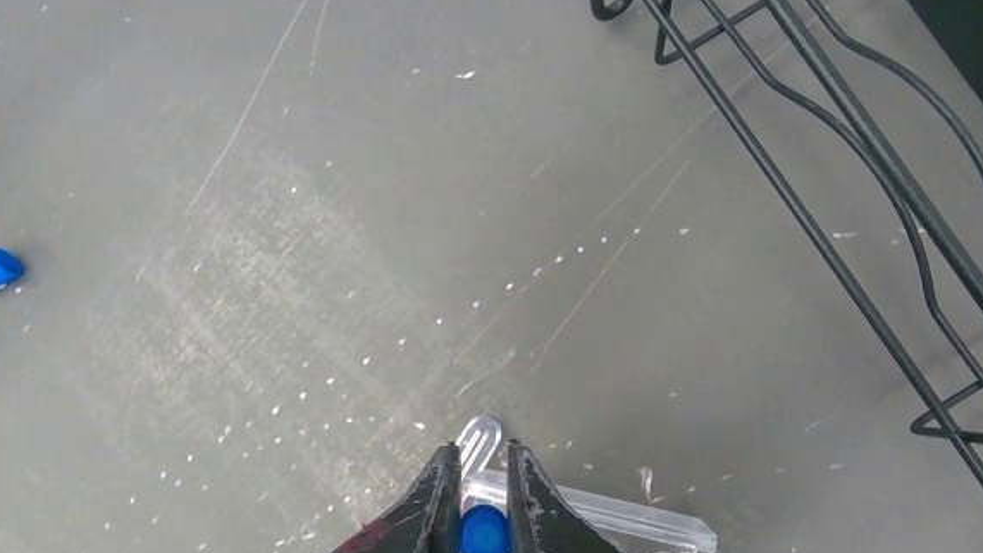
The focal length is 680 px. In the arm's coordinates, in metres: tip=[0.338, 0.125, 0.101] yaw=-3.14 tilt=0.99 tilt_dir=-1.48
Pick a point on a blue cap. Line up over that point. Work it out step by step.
Blue cap: pixel (486, 534)
Spot straight below the gripper: (520, 458)
Gap right in the image ≈ 0.002 m
Gap up in the image ≈ -0.014 m
Image right, in the arm's axes = (cos(yaw), sin(yaw)) = (cos(-3.14), sin(-3.14)) = (-1.000, -0.002)
Image up, in the arm's axes = (-sin(yaw), cos(yaw)) = (0.002, -1.000)
Move = gap right × image right + gap up × image up = 0.002 × (-1.000, -0.002) + (-0.014) × (0.002, -1.000) = (-0.002, 0.014) m
New position = tip + move = (0.338, 0.125) + (-0.002, 0.014) = (0.336, 0.139) m
Distance to move = √((-0.002)² + 0.014²) = 0.014 m
Already lined up (within 0.02 m)? 0.014 < 0.02, so yes
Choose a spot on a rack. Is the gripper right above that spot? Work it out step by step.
Rack: pixel (956, 264)
Spot straight below the gripper: (520, 458)
Gap right in the image ≈ 0.087 m
Gap up in the image ≈ 0.037 m
Image right, in the arm's axes = (cos(yaw), sin(yaw)) = (cos(-3.14), sin(-3.14)) = (-1.000, -0.002)
Image up, in the arm's axes = (-sin(yaw), cos(yaw)) = (0.002, -1.000)
Move = gap right × image right + gap up × image up = 0.087 × (-1.000, -0.002) + 0.037 × (0.002, -1.000) = (-0.087, -0.037) m
New position = tip + move = (0.338, 0.125) + (-0.087, -0.037) = (0.251, 0.088) m
Distance to move = √((-0.087)² + (-0.037)²) = 0.095 m
Lined up (within 0.02 m)? 0.095 ≥ 0.02, so no
